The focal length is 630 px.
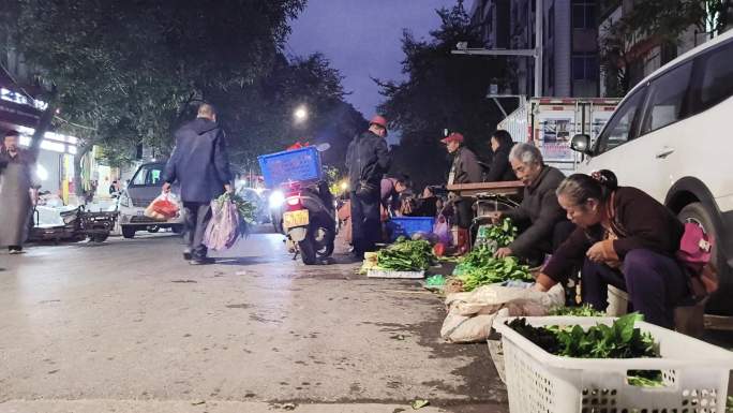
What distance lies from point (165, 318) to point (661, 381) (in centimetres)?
427

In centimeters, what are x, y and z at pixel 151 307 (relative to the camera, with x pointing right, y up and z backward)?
(-202, -95, -591)

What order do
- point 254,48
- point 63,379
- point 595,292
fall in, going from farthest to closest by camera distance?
point 254,48
point 595,292
point 63,379

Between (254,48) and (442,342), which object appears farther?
(254,48)

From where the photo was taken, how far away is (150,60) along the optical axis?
17.0m

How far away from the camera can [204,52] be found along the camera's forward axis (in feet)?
61.8

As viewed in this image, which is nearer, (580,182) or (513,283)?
(580,182)

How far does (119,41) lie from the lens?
52.9ft

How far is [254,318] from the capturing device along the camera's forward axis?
5.45 meters

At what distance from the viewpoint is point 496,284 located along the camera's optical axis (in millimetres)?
4883

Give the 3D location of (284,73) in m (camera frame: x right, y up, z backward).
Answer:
(-4.61, 7.48, -35.34)

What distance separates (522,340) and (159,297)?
190 inches

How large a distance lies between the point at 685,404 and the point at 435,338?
2.74m

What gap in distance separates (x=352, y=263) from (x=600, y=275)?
5996 mm

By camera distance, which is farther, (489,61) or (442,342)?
(489,61)

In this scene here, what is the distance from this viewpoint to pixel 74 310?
573 centimetres

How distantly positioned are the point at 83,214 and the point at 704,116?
13.8 metres

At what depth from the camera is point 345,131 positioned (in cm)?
6475

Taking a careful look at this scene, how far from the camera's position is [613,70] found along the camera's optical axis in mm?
24281

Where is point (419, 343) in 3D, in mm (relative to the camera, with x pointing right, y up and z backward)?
(389, -1007, -4609)

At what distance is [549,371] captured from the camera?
2211 millimetres

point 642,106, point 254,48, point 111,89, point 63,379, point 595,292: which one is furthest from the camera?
point 254,48

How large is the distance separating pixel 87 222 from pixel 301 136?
2890cm
